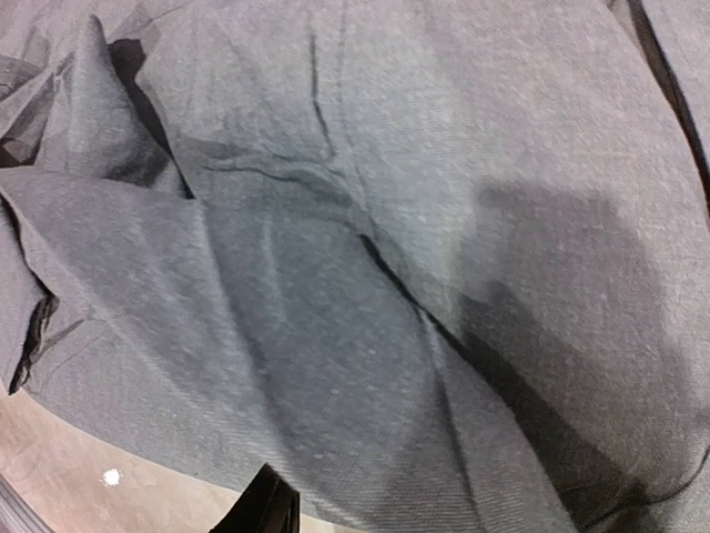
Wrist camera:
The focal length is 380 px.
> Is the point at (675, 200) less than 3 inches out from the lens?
Yes
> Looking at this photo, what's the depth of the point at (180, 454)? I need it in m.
0.121 meters
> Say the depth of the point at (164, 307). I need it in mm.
97 millimeters
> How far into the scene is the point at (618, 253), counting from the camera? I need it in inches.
2.2 inches
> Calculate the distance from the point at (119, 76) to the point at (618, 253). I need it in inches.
7.1 inches
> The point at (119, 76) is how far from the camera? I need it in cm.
12.5 centimeters
